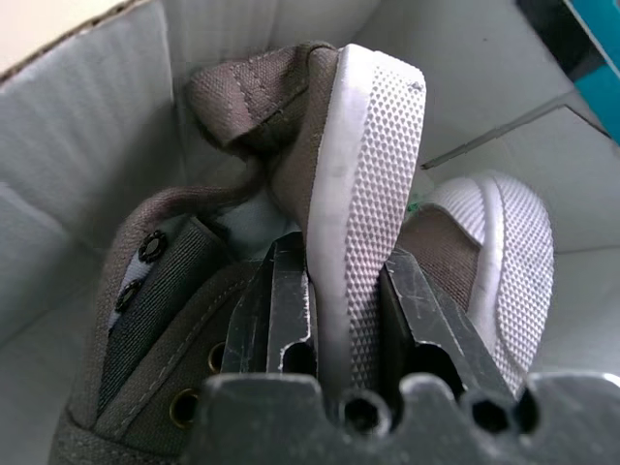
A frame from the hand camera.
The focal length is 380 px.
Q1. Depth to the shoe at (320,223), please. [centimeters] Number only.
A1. 7.1

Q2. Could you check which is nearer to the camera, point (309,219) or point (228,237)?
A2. point (309,219)

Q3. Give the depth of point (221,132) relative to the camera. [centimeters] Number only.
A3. 9.6

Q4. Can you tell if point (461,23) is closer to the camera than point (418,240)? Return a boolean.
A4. False

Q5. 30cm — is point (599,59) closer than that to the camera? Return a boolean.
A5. True

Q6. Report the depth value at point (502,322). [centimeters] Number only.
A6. 8.8

